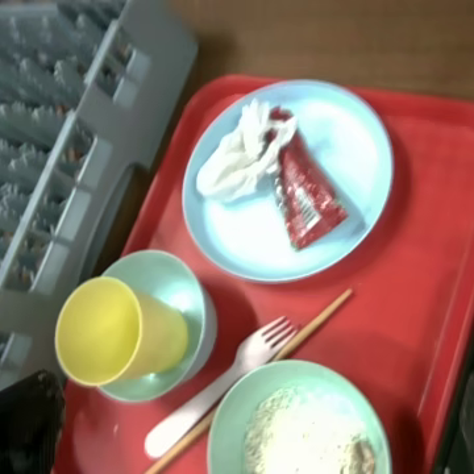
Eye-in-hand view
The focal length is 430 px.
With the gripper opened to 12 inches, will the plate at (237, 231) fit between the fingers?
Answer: Yep
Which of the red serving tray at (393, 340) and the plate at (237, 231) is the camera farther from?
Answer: The plate
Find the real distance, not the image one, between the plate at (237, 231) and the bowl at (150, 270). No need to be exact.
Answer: 8 centimetres
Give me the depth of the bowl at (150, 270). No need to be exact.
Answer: 37 centimetres
